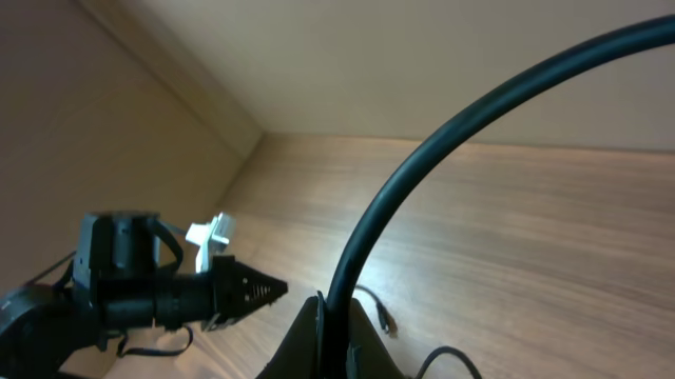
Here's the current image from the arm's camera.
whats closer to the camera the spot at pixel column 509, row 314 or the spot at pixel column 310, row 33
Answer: spot at pixel column 509, row 314
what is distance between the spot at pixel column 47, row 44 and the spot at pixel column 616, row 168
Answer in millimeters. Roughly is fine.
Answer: 1056
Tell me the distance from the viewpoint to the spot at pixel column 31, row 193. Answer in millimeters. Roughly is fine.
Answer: 693
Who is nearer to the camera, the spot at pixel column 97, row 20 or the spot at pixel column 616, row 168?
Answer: spot at pixel column 616, row 168
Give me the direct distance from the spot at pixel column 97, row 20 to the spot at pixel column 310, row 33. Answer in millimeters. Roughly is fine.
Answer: 495
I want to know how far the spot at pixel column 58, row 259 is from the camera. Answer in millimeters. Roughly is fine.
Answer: 740
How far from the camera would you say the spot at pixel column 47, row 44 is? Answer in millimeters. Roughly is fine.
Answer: 685
